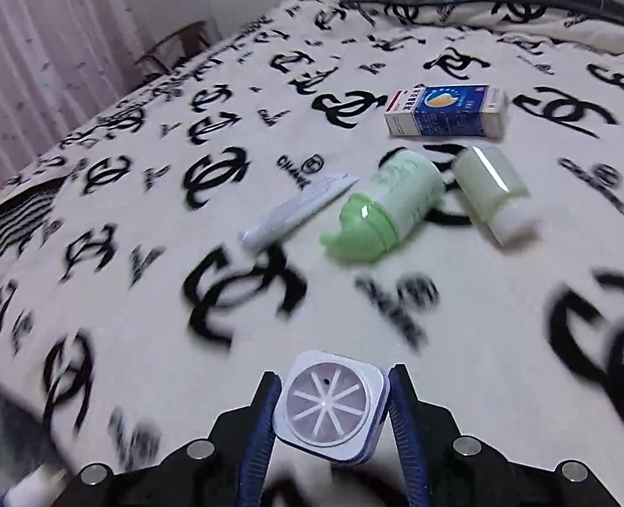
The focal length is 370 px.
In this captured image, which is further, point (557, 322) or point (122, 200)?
point (122, 200)

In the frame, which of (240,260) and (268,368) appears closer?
(268,368)

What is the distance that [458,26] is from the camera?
0.615m

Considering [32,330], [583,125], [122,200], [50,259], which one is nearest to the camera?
[583,125]

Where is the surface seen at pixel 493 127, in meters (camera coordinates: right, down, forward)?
(0.157, -0.116, 0.282)

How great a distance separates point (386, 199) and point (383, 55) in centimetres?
44.6

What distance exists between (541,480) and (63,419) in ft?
1.040

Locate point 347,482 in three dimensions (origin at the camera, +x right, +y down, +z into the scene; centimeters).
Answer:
(1.5, 10.6, 14.5)

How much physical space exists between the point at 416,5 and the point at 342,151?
0.604 m

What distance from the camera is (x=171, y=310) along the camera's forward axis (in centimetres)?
26.6

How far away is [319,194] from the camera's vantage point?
30.5 cm

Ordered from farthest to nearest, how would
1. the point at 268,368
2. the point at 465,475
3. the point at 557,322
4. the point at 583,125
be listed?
the point at 583,125 → the point at 268,368 → the point at 557,322 → the point at 465,475

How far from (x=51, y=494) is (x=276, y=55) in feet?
2.812

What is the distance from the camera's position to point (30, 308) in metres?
0.336

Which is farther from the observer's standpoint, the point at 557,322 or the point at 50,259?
the point at 50,259

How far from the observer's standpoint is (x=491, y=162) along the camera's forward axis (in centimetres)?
22.6

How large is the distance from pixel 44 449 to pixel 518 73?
654 mm

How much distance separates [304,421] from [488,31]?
0.762 meters

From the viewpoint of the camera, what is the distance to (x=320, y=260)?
0.257 metres

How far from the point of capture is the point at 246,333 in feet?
0.750

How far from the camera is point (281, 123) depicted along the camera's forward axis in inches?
18.26

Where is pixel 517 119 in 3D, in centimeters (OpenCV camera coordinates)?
(20.1, -14.1, 30.6)

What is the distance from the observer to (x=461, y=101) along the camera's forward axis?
0.296 m
